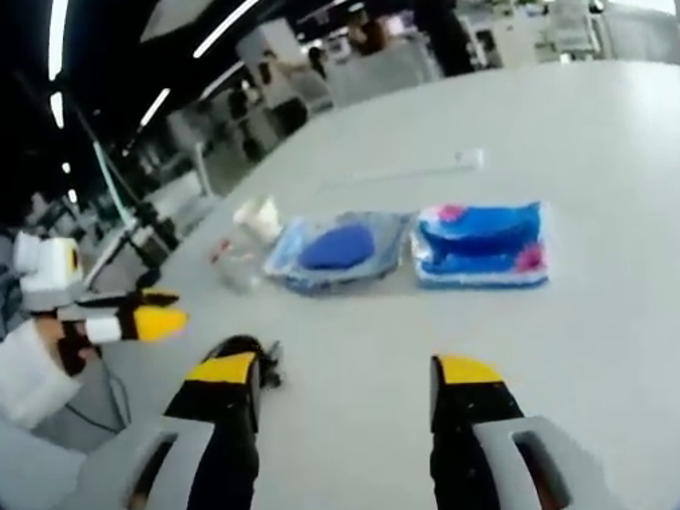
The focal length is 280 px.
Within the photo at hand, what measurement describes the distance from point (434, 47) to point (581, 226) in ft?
8.93

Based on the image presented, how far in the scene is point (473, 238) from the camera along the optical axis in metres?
0.25

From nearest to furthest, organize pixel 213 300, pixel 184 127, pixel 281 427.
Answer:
pixel 281 427 < pixel 213 300 < pixel 184 127

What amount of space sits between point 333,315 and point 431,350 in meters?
0.11

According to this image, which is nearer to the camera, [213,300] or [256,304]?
[256,304]

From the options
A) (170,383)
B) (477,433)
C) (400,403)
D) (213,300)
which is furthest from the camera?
(213,300)

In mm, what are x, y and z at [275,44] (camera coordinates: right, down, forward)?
(-924, -2939, 3116)

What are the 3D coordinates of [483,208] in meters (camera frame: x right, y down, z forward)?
(0.165, -0.051, 0.291)

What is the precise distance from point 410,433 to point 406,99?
33.24 inches

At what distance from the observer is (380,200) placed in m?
0.41

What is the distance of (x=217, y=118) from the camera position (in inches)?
153.10

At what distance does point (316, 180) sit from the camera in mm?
583

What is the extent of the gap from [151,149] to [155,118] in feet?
1.70

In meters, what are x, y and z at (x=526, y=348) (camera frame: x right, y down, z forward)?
(0.142, 0.075, 0.174)

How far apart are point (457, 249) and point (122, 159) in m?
5.09

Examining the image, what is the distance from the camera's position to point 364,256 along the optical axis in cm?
32.1

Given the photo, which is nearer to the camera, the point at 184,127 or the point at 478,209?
the point at 478,209

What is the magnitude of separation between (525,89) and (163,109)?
4864 mm

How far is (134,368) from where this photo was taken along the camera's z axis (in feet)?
1.26

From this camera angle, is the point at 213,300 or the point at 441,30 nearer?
the point at 213,300

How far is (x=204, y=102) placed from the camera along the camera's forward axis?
371.6 centimetres

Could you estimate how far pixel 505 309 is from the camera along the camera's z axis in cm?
20.7

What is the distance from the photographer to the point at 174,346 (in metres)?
0.38
